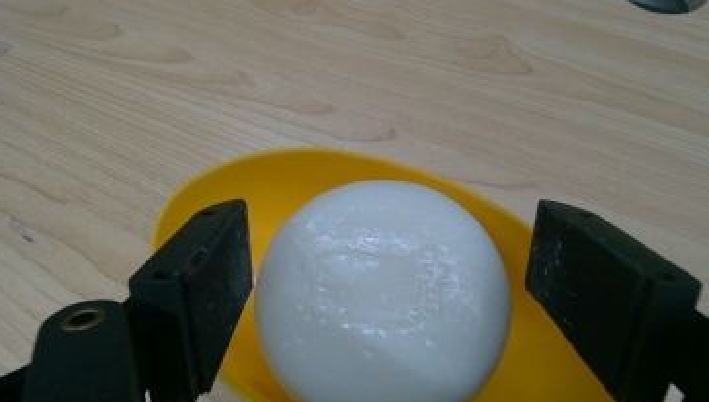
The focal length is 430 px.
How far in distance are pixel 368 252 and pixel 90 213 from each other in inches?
5.75

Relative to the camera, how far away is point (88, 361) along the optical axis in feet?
0.18

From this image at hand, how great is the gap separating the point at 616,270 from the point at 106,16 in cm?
27.9

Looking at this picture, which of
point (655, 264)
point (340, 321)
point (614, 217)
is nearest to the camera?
point (655, 264)

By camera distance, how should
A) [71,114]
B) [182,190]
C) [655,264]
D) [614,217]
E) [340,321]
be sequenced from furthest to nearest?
[71,114] > [614,217] > [182,190] > [340,321] > [655,264]

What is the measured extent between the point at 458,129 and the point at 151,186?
14.2cm

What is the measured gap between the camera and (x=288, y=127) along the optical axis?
20.2 cm

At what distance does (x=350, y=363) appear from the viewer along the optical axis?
0.09 meters

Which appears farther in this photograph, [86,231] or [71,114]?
[71,114]

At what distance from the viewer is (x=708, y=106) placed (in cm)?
19.7

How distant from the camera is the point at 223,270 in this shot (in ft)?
0.26

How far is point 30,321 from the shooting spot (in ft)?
0.55

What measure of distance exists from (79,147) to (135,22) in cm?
8.4

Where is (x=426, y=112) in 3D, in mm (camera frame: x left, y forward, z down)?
(-34, 203, -42)

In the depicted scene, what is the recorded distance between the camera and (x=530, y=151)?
0.624ft

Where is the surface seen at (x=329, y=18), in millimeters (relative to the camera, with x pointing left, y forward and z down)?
(14, 234, -99)

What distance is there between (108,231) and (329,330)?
133 millimetres

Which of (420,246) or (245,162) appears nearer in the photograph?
(420,246)

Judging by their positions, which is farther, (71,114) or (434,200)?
(71,114)

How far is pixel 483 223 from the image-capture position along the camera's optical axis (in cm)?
12.1

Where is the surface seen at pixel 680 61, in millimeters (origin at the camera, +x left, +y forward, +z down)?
(-161, 209, -69)

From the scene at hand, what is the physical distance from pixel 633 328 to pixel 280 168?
3.90 inches

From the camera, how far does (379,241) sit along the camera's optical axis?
10.6cm
